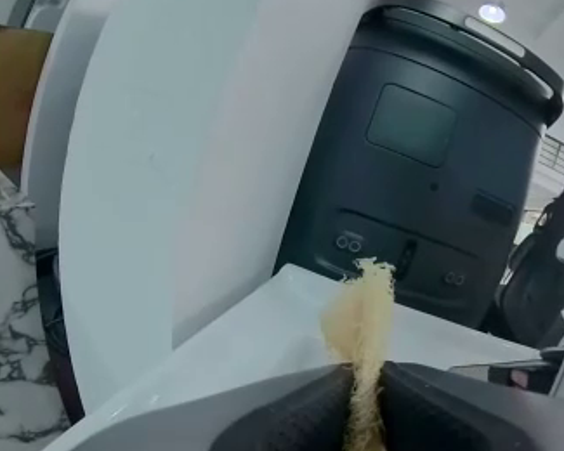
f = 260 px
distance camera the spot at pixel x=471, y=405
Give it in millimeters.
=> about 53 mm
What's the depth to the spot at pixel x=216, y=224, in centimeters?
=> about 26.1 cm
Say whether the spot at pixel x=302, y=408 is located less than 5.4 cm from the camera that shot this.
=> nope
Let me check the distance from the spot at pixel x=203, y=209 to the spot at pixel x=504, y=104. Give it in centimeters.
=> about 55.8 cm
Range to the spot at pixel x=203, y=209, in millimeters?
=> about 236 mm
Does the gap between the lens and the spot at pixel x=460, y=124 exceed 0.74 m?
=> nope
